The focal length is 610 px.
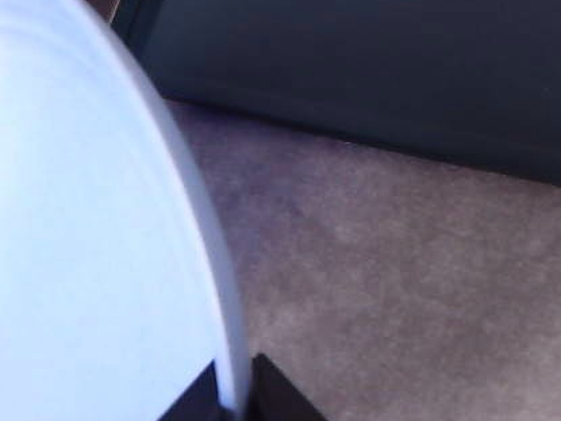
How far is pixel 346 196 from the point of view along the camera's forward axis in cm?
26.9

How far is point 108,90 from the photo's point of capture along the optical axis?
0.458 feet

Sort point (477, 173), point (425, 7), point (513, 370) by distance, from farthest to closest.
1. point (425, 7)
2. point (477, 173)
3. point (513, 370)

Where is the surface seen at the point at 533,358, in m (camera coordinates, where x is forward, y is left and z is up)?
(0.228, -0.091, -0.054)

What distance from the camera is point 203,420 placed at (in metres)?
0.090

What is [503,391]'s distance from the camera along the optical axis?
0.228 m

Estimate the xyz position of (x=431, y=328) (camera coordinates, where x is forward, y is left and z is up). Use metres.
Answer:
(0.243, -0.059, -0.046)

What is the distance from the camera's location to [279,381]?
4.16 inches

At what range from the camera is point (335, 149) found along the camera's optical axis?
0.276 metres

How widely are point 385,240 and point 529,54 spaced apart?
0.093 metres

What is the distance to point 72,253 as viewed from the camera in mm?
163

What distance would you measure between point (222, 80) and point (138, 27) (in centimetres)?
6.6

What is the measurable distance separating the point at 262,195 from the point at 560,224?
0.401 feet

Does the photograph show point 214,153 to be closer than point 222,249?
No

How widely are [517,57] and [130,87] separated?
19.4 cm

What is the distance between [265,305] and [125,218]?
13.1cm

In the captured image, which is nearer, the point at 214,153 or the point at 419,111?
the point at 419,111

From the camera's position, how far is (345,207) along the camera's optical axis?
0.268 metres

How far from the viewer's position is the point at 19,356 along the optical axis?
0.181 meters

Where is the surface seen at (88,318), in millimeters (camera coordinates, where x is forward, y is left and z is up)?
(163, 52, -30)

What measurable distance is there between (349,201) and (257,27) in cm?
10.4

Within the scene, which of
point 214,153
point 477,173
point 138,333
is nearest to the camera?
point 138,333

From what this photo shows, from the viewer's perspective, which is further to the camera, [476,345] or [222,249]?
[476,345]
